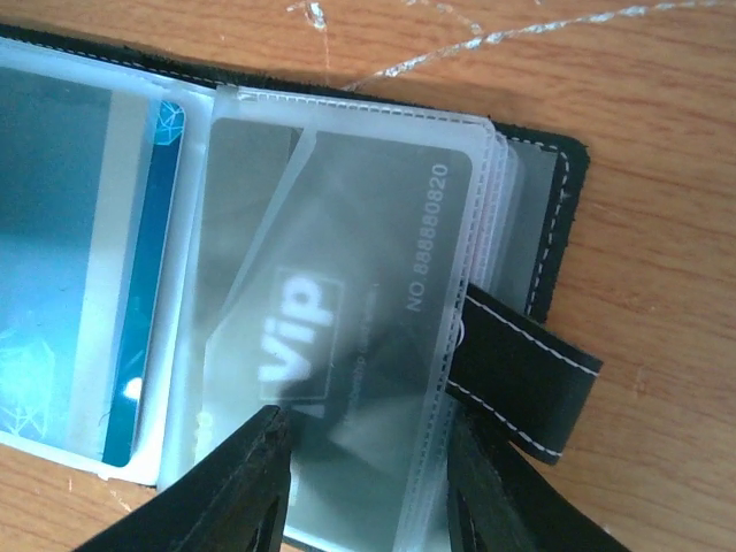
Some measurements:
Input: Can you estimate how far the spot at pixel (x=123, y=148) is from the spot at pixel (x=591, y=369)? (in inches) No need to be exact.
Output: ~4 in
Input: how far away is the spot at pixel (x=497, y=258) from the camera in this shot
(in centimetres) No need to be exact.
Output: ~9 cm
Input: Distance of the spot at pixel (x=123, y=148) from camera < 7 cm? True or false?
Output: false
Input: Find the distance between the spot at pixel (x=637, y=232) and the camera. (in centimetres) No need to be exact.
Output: ~9 cm
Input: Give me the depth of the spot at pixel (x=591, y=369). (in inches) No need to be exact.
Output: ~3 in
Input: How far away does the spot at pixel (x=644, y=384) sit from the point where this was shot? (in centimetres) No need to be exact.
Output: ~9 cm
